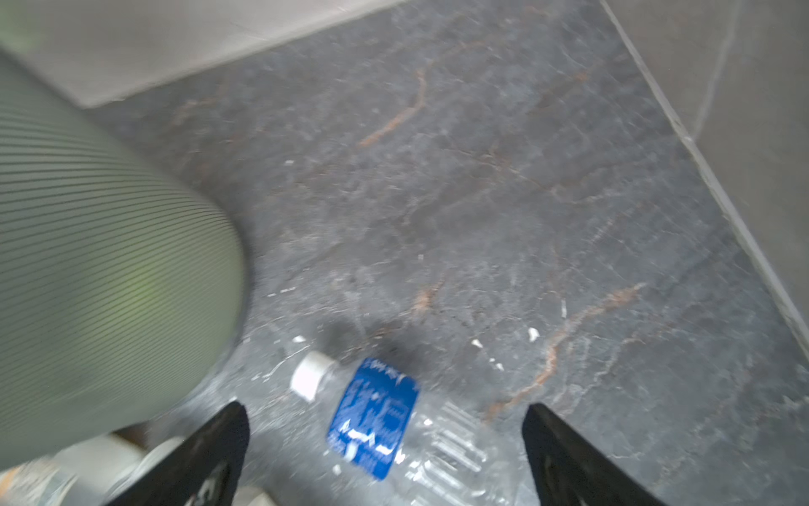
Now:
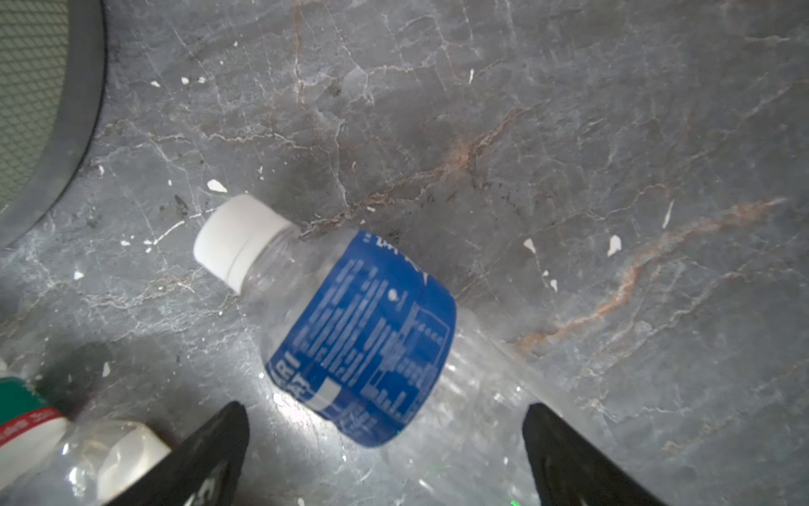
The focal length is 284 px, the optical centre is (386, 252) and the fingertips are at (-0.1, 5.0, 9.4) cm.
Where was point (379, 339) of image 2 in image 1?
[369, 419]
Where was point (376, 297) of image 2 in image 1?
[368, 398]
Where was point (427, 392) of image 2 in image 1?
[397, 445]
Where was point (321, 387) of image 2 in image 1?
[348, 448]
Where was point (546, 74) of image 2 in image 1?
[461, 247]
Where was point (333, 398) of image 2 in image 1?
[354, 453]
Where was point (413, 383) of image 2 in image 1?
[388, 440]
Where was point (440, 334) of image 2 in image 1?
[402, 412]
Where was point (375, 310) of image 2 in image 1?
[367, 404]
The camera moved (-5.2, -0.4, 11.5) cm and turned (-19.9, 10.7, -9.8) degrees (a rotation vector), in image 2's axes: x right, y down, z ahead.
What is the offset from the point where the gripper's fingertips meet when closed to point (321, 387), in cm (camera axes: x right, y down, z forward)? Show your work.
In image 1: (348, 448)
Lens distortion: small, but non-square pixels can throw off triangulation
Estimated depth ≈ 8.8 cm
Right of the camera ≈ -2.0 cm
Down from the camera ≈ 3.9 cm
From the fingertips = (right, down, depth) - fingertips = (-2.0, 3.9, 8.8) - (-0.1, 5.0, 9.4) = (-1.9, -1.1, -0.6) cm
If I closed now, would that point be between the fingertips? maybe
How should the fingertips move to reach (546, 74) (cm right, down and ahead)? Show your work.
In image 1: (461, 247)
Lens distortion: small
Without the rotation = (461, 247) rotated by (19.9, -10.7, 9.8) degrees = (417, 155)
Parallax in x = 417 - 546 = -129 px
Pixels from centre = 417 - 386 = 31 px
Depth = (focal length · move right - pixels from centre · move ahead) / parallax = (284 · (-5.2) - 31 · 11.5) / (-129) = (-1476.8 - 356.5) / (-129) = -1833.3 / (-129) = 14.2 cm
Right of the camera ≈ 8.0 cm
Down from the camera ≈ -8.4 cm
From the fingertips = (right, down, depth) - fingertips = (8.0, -8.4, 14.2) - (-0.1, 5.0, 9.4) = (8.1, -13.4, 4.8) cm
If I closed now, would that point be between the fingertips? no
